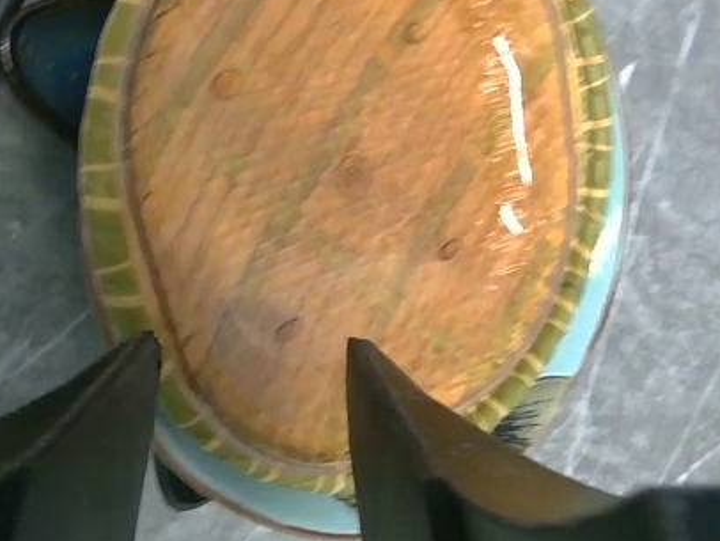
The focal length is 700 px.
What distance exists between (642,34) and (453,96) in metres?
0.202

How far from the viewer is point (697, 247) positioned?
17.63 inches

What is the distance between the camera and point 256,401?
0.590ft

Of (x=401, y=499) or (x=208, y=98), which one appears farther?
(x=208, y=98)

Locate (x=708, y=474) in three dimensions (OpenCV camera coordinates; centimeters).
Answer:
(25.0, 14.7, 53.0)

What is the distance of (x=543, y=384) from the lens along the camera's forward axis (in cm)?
26.1

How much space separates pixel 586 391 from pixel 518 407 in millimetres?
163

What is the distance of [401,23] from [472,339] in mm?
100

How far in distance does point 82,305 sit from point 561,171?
0.528 ft

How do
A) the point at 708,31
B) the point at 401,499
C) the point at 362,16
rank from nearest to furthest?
1. the point at 401,499
2. the point at 362,16
3. the point at 708,31

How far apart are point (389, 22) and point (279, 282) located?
0.255 ft

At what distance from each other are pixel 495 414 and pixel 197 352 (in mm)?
109

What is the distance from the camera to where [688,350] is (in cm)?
46.9

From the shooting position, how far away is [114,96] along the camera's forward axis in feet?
0.456

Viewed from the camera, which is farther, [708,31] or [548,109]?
[708,31]

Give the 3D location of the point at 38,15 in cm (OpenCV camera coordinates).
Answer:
(-7.3, -5.8, 14.9)

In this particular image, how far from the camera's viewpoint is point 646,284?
41.9cm

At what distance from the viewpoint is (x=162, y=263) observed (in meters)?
0.158

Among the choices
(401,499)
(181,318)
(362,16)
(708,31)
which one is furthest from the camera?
(708,31)

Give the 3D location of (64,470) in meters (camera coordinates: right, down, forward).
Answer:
(-0.037, 0.025, 0.083)

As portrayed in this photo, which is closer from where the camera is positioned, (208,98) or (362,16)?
(208,98)

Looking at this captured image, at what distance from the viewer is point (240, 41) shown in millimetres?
164

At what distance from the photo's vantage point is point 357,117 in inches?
7.64
